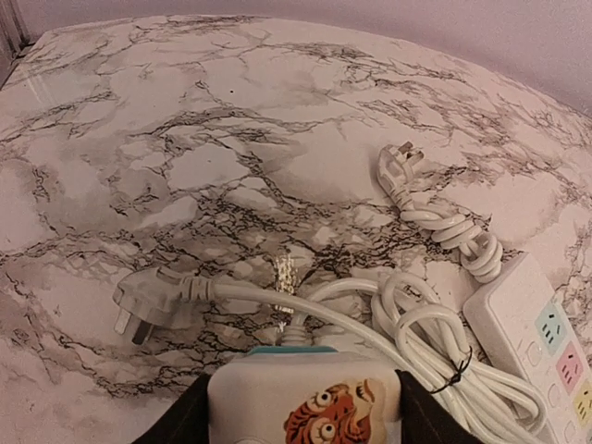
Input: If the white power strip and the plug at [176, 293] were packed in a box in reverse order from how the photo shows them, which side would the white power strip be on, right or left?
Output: left
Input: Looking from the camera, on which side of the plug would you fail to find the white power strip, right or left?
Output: left
